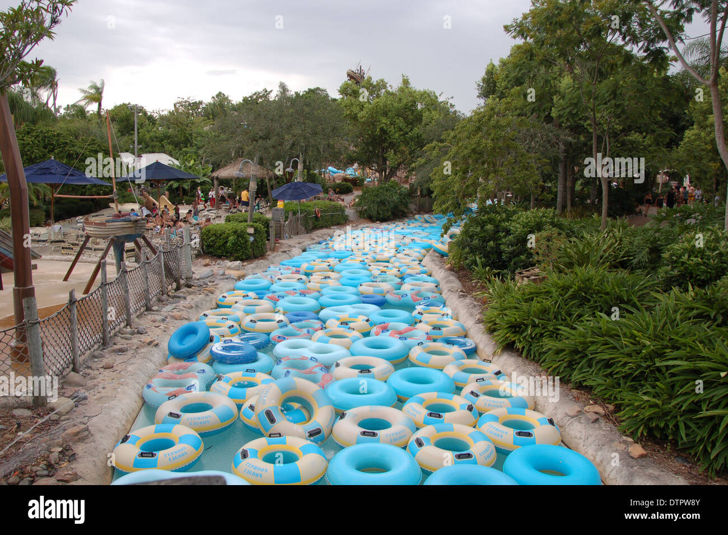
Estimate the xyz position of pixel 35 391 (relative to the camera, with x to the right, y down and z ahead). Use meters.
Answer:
(-3.42, 1.29, 4.98)

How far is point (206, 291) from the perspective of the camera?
10.6m

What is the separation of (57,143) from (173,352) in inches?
765

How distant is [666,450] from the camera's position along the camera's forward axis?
4.79 metres

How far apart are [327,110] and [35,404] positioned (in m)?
22.3

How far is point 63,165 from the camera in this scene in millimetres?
14289

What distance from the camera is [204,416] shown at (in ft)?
18.4

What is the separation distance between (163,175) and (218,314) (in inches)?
317

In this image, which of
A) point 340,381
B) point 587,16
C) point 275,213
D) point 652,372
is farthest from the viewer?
point 275,213

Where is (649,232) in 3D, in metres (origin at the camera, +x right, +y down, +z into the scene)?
(5.37, -0.66, 8.98)

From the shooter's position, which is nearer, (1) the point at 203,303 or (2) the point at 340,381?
(2) the point at 340,381

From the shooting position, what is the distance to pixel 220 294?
11.0 metres

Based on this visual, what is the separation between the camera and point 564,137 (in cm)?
1742

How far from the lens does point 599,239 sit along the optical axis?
919 centimetres

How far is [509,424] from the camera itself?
5957 millimetres

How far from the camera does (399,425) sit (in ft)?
18.0

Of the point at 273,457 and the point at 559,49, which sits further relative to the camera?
the point at 559,49

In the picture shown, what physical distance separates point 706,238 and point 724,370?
3.46 meters

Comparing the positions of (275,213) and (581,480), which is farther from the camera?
(275,213)

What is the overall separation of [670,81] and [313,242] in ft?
42.5

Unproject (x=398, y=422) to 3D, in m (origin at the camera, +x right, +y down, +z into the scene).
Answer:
(0.41, 1.83, 5.66)
